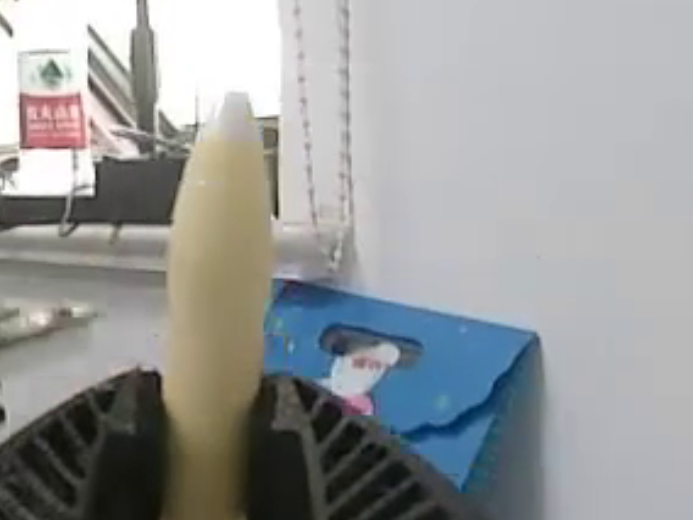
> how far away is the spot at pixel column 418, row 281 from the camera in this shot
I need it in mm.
612 mm
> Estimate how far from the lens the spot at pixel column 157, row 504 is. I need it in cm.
12 cm
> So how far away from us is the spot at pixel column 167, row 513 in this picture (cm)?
13 cm
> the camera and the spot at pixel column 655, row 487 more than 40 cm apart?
Yes
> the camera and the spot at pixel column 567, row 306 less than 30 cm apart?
No
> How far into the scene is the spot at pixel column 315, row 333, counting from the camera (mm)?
636 mm
